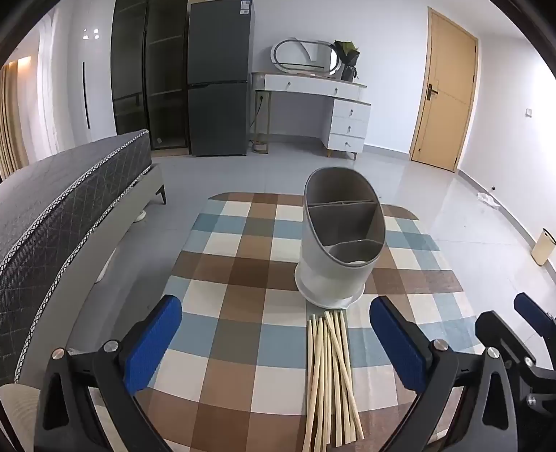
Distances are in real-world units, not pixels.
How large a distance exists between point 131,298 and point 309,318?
2.246 ft

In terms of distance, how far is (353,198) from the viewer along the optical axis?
0.30 meters

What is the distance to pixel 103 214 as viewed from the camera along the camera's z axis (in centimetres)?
62.7

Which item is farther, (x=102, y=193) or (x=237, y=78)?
(x=237, y=78)

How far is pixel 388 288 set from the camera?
1.147 ft

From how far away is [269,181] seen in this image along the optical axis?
1453 mm

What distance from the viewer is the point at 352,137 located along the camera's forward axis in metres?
1.78

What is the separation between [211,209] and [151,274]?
0.47 m

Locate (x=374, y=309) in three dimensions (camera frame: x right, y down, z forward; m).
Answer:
(0.050, 0.042, 0.101)

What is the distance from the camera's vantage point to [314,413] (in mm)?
188

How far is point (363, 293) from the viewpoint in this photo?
13.45 inches

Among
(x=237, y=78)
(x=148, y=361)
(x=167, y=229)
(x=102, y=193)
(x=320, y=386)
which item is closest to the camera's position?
(x=148, y=361)

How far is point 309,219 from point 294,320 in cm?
14.8

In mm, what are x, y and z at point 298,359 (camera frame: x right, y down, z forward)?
(27, 171, 249)

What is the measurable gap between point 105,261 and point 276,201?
64.5 centimetres

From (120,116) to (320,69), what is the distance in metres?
1.95

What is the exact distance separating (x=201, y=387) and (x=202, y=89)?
5.946 feet

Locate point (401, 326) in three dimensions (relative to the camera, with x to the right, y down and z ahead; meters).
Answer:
(0.051, 0.041, 0.075)

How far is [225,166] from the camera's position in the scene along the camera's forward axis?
1619 millimetres

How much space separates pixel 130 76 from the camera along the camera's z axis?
4.304ft

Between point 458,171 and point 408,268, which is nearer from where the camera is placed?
point 408,268

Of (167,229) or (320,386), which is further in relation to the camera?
(167,229)

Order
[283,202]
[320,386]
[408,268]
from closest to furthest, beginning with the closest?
[320,386], [408,268], [283,202]
